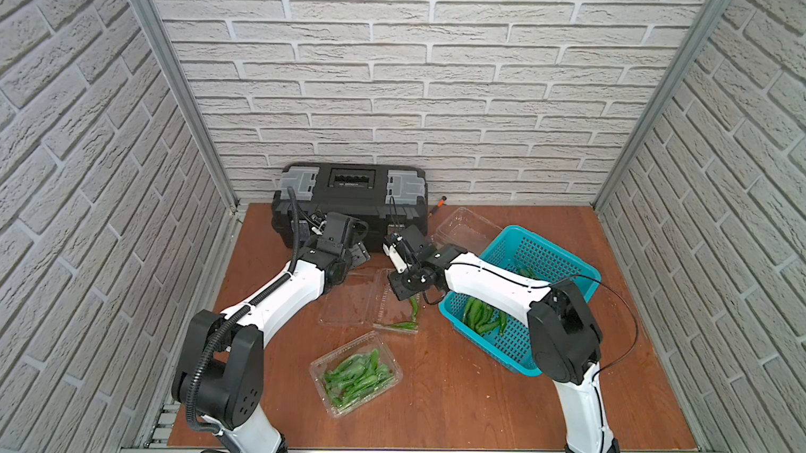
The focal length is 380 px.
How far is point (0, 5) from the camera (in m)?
0.523
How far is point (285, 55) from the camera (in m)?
0.914
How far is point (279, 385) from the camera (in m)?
0.881
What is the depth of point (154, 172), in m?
0.874
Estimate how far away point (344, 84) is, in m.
0.970
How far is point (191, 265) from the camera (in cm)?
104.4
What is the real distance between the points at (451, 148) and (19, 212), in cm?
93.3
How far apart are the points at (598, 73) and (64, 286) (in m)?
1.194
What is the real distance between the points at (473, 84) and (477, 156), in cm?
23.3
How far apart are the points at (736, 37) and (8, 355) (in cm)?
137.7
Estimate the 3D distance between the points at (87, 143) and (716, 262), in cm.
124.2
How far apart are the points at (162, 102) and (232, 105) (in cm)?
16.6
